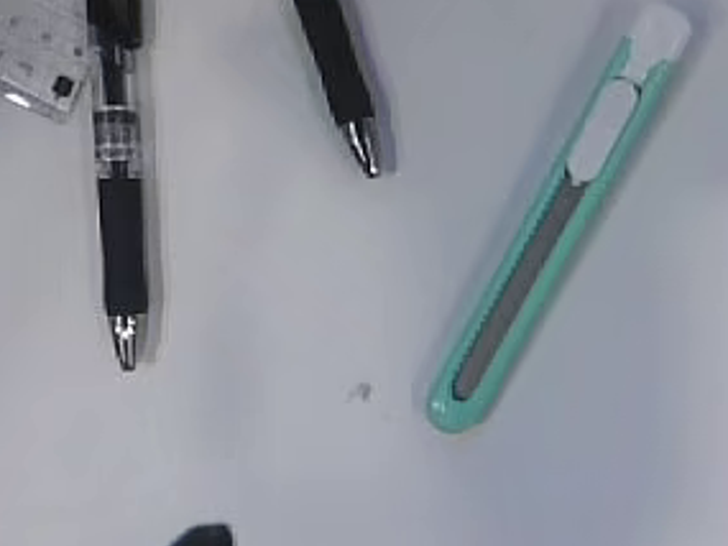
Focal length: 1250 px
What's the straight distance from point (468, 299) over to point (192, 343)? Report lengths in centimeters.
~8.2 centimeters.
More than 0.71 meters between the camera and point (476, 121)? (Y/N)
N.
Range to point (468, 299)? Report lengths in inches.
~13.6 inches.
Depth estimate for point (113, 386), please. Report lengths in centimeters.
~37.7 centimeters.
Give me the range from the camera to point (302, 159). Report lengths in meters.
~0.359 meters.
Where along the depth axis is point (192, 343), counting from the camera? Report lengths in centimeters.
~37.0 centimeters.
